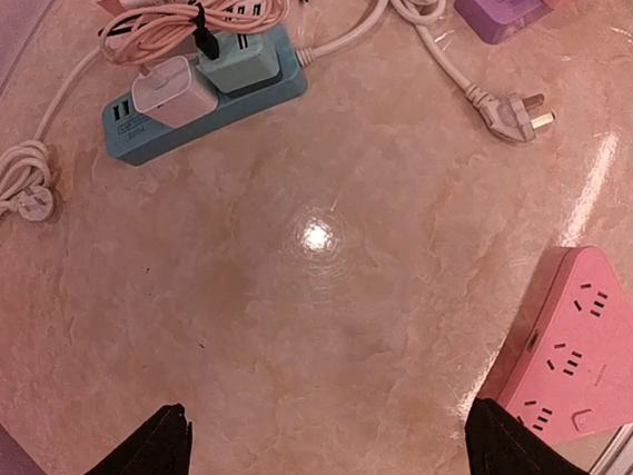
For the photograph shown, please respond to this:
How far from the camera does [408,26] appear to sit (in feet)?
0.867

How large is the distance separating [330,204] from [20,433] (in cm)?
42.9

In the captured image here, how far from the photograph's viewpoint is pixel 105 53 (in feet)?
0.518

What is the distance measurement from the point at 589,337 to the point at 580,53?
21.8 cm

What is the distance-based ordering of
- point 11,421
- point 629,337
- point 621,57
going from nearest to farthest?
point 629,337 < point 621,57 < point 11,421

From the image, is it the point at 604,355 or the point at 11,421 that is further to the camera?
the point at 11,421

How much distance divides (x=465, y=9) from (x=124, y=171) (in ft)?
0.986

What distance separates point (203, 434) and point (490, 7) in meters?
0.390

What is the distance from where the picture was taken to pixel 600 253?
20.9cm

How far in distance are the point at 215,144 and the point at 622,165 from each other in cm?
31.7

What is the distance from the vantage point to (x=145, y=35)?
0.516 feet

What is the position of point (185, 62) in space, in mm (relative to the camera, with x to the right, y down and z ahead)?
(-78, -103, 209)

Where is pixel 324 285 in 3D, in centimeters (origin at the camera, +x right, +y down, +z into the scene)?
(0.5, 3.3, 26.9)

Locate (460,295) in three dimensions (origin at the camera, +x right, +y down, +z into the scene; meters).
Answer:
(0.098, 0.040, 0.254)

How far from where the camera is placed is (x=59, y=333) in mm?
307

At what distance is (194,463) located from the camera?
28.3cm

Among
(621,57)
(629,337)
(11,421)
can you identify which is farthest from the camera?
(11,421)

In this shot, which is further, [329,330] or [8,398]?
[8,398]

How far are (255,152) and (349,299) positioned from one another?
125mm

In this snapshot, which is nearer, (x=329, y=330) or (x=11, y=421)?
(x=329, y=330)

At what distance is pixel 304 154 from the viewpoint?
27.4cm

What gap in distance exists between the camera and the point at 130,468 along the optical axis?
2.52 inches

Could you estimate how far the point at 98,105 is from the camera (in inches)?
12.07
